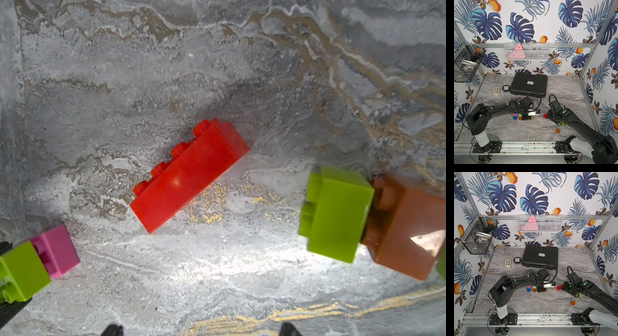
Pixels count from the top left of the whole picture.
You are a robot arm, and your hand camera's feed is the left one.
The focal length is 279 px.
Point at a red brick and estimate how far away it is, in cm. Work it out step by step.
Pixel: (188, 174)
Opposite edges: (172, 157), (201, 191)
Span in the image = sqrt((201 - 172)^2 + (191 - 157)^2) = 45 px
Real span: about 2.2 cm
Distance = focal length * real span / span in the image = 279 * 2.2 / 45 = 13.6 cm
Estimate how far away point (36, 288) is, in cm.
19.7
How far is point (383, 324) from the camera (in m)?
0.151
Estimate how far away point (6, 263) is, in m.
0.186
